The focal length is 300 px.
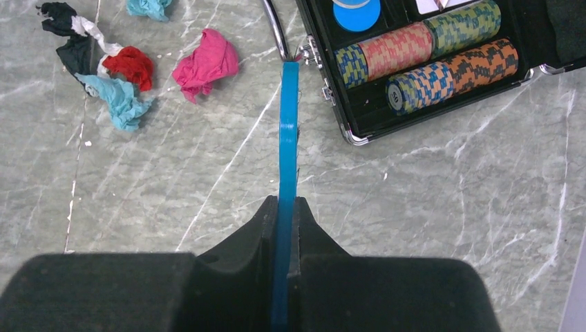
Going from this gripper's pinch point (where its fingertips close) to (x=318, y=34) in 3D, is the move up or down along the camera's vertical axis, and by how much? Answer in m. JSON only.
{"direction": "up", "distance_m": 0.145}

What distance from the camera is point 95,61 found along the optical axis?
1.007ft

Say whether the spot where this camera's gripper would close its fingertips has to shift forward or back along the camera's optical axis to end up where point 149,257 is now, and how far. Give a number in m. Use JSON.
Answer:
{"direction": "back", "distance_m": 0.115}

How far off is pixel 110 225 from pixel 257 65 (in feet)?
0.787

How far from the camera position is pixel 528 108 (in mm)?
347

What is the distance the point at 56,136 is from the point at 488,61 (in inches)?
17.83

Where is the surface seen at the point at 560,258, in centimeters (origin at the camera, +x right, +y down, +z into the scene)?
(32.2, 11.5, 36.5)

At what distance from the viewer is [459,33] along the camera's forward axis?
0.288m

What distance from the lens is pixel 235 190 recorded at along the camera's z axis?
0.335 metres

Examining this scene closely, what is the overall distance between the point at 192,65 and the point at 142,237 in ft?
0.645

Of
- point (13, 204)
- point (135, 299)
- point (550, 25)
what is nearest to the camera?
point (135, 299)

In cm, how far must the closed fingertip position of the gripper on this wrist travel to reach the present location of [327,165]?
19.4

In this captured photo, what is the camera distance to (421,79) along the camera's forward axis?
0.290 m

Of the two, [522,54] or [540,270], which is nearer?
[522,54]

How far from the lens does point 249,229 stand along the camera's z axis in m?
0.098

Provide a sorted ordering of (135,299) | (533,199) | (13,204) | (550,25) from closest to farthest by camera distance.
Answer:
(135,299)
(550,25)
(13,204)
(533,199)

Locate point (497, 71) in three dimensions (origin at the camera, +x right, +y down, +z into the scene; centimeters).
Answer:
(19.7, -9.2, 29.5)

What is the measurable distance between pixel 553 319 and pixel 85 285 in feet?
1.688

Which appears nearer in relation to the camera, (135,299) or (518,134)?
(135,299)

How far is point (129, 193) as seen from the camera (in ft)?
1.077

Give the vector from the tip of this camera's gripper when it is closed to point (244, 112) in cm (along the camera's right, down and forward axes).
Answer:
(-5.3, -7.6, 17.9)

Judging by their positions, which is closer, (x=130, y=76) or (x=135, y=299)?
(x=135, y=299)

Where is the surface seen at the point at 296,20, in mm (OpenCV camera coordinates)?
(-2, -156, 323)

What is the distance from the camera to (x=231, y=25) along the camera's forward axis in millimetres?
320

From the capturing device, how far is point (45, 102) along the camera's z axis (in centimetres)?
31.5

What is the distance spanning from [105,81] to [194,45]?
95 millimetres

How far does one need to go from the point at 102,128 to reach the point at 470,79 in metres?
0.385
